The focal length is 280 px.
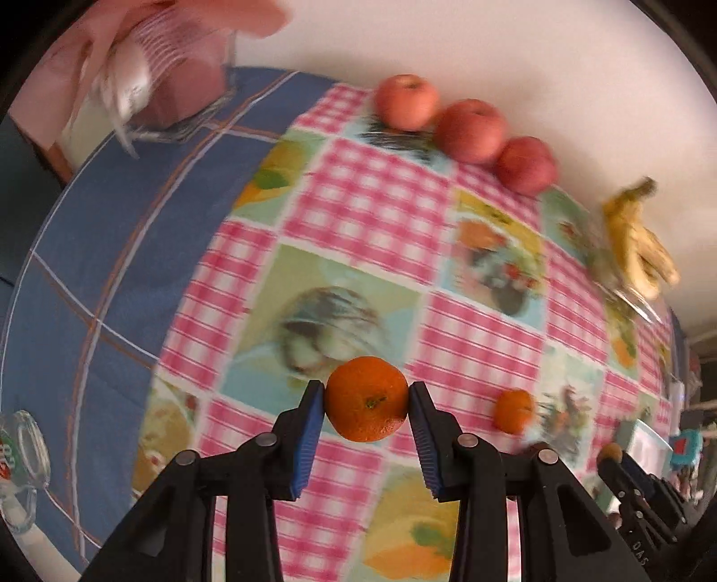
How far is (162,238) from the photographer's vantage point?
176 millimetres

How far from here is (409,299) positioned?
0.201m

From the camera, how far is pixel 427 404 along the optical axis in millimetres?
97

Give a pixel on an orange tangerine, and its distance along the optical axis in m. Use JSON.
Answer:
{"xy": [366, 397], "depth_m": 0.104}

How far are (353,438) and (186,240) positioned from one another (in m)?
0.190

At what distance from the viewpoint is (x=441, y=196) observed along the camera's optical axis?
0.232m

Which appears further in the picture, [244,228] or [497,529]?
[244,228]

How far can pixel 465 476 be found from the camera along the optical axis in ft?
0.211

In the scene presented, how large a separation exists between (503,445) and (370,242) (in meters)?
0.199

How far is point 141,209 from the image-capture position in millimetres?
178

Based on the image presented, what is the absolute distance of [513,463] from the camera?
6.7cm

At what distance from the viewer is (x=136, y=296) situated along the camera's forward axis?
161mm

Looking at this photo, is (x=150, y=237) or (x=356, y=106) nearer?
(x=150, y=237)

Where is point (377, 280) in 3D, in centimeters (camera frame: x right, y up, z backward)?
(1.1, 2.5, -20.0)

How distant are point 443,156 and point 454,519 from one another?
1.148 ft

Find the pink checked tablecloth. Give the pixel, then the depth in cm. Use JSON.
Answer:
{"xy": [372, 202], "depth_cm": 21.4}

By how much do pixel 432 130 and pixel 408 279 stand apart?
8.22 inches

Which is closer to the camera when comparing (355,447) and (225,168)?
(355,447)

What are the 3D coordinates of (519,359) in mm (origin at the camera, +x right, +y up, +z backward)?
(135, -38, -208)
